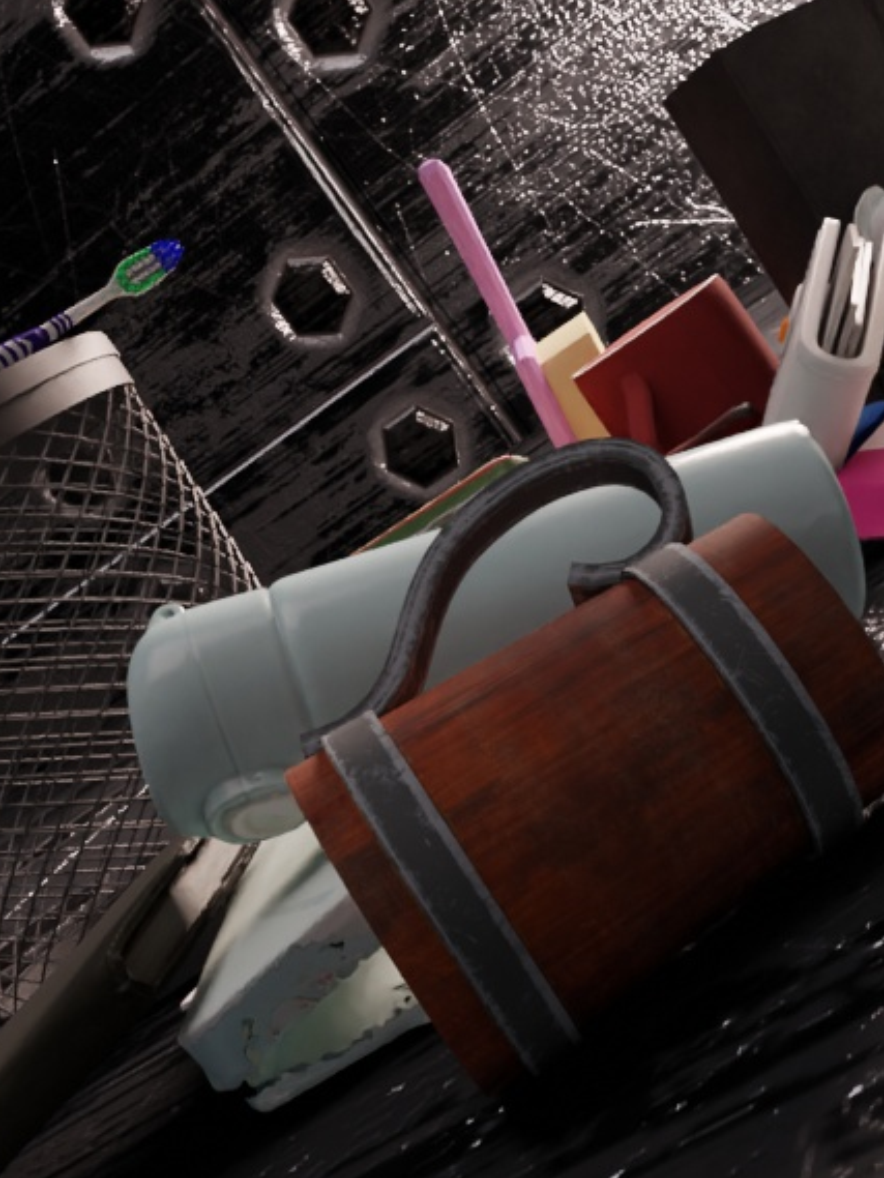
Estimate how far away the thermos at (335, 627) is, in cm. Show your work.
Edge pixels: (134, 748), (855, 529)
Real size across the line of sight ≈ 21.5 cm
Size in pixels = √((855 - 134)² + (748 - 529)²) = 754 px
Focal length ≈ 1900 px
Distance = focal length × real size / size in pixels = 1900 × 21.5 / 754 = 54.2 cm
